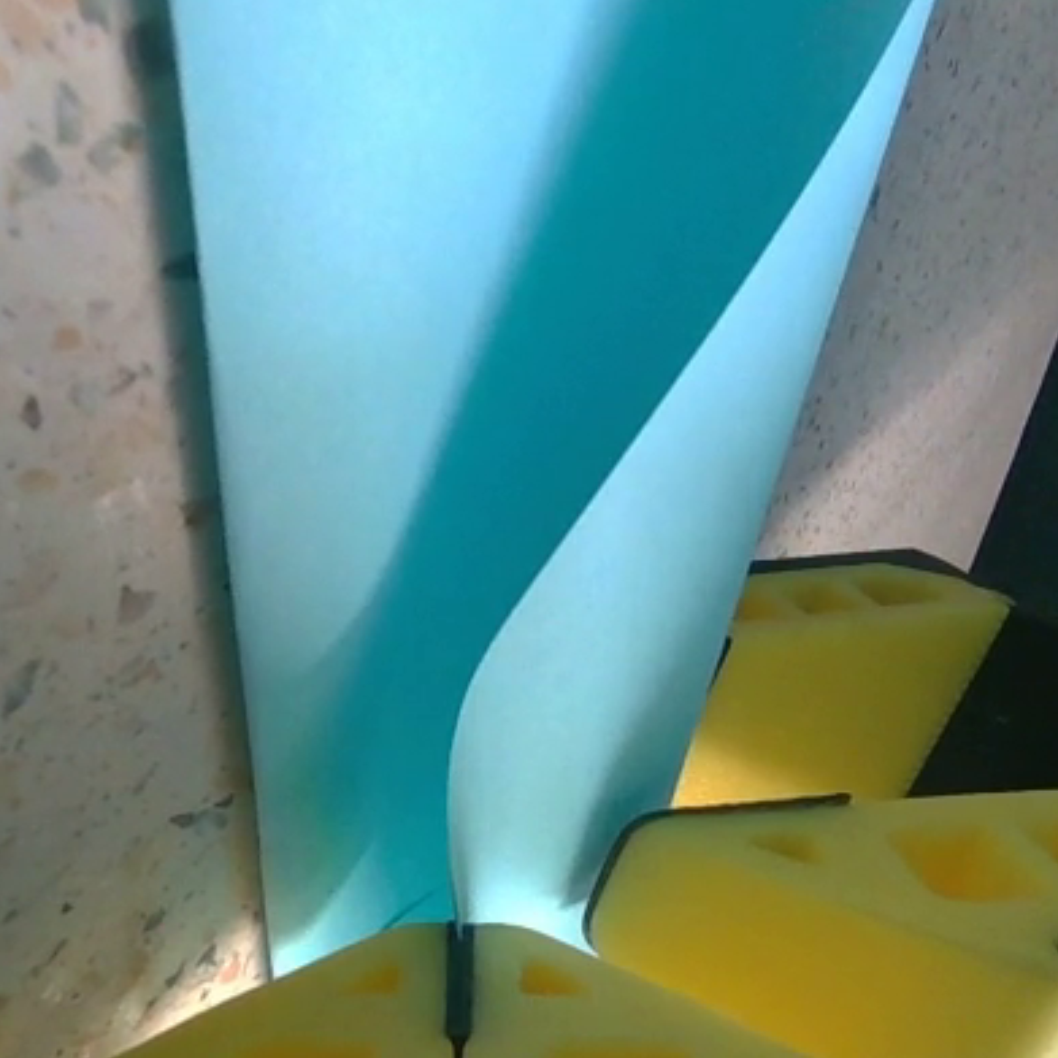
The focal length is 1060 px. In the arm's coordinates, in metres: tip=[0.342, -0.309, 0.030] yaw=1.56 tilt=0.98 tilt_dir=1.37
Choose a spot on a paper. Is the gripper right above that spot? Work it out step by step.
Paper: at (501, 355)
Going straight down, the gripper lands at: (348, 914)
Offset right in the picture ~ 0.020 m
Offset up in the picture ~ 0.049 m
Picture right, in the arm's axes = (cos(yaw), sin(yaw)) = (cos(1.56), sin(1.56)) = (0.011, 1.000)
Picture up, in the arm's axes = (-sin(yaw), cos(yaw)) = (-1.000, 0.011)
Move = offset right * picture right + offset up * picture up = 0.020 * (0.011, 1.000) + 0.049 * (-1.000, 0.011) = (-0.049, 0.021) m
Goal = tip + move = (0.342, -0.309) + (-0.049, 0.021) = (0.293, -0.288) m
Distance to move = sqrt((-0.049)**2 + 0.021**2) = 0.053 m
Lined up (within 0.02 m)? 0.053 >= 0.02, so no
